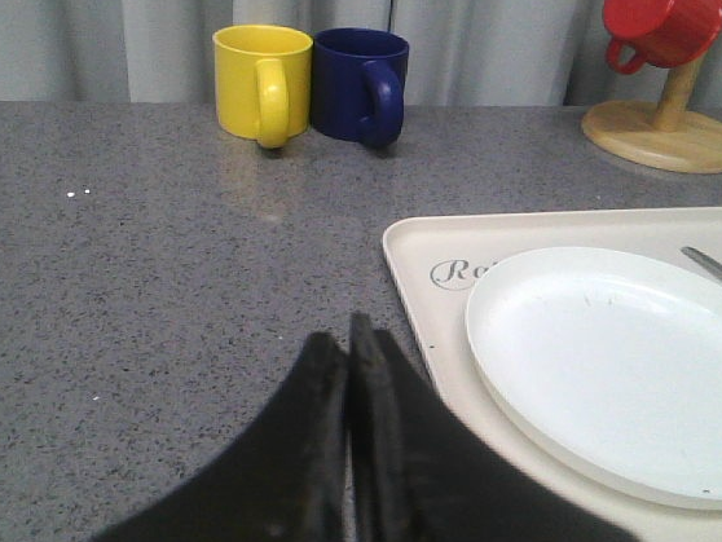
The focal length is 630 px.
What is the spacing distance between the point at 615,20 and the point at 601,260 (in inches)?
9.27

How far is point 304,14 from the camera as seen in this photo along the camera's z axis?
0.613 m

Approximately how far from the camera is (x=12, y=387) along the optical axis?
12.43 inches

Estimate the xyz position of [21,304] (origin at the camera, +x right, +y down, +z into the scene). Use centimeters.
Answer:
(-19.5, 1.9, 36.4)

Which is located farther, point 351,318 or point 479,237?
point 479,237

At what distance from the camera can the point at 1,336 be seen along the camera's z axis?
1.123 feet

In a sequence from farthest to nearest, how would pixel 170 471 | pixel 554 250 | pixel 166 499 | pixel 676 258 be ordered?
pixel 676 258 → pixel 554 250 → pixel 170 471 → pixel 166 499

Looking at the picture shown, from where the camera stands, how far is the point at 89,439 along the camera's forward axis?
0.969 ft

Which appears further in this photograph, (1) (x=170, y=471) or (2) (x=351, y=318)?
(2) (x=351, y=318)

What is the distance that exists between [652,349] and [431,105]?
377 mm

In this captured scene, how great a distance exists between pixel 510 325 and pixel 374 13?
0.361 m

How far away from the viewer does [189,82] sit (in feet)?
2.034

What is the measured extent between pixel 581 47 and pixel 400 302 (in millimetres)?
440

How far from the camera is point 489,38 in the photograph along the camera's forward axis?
63.8cm

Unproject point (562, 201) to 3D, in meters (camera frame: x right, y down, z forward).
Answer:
(0.162, -0.057, 0.515)

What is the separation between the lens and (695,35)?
512 mm

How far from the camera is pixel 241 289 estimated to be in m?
0.390

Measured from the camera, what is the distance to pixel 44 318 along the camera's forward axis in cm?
35.7

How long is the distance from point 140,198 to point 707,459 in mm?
389

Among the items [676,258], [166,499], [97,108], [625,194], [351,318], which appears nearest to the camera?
[166,499]

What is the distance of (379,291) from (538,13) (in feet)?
1.266

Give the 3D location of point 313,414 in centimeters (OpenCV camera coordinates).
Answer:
(-0.6, 1.9, 8.7)

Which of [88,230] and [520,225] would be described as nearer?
[88,230]
